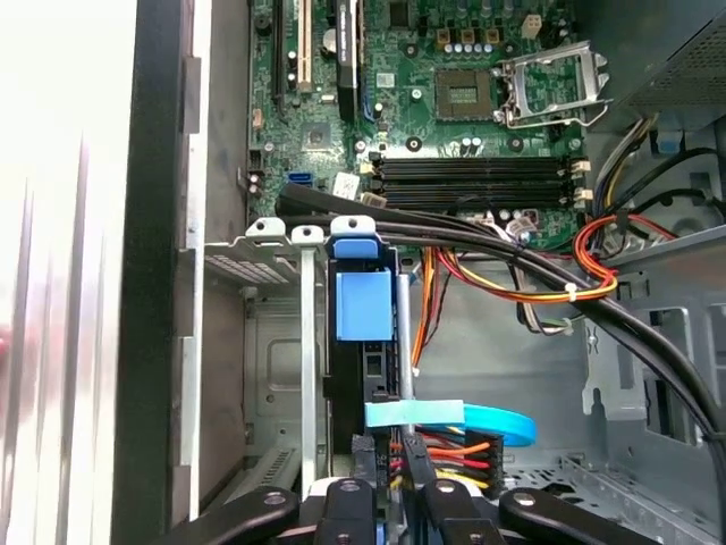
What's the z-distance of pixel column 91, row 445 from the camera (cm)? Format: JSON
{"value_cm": 31.8}
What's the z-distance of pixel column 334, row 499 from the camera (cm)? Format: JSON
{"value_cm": 10.8}
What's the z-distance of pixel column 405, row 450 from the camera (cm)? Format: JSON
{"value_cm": 14.8}
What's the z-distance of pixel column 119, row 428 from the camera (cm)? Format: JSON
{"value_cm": 15.0}
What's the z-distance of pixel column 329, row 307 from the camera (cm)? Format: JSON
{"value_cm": 17.6}
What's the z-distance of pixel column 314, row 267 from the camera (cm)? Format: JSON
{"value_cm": 18.0}
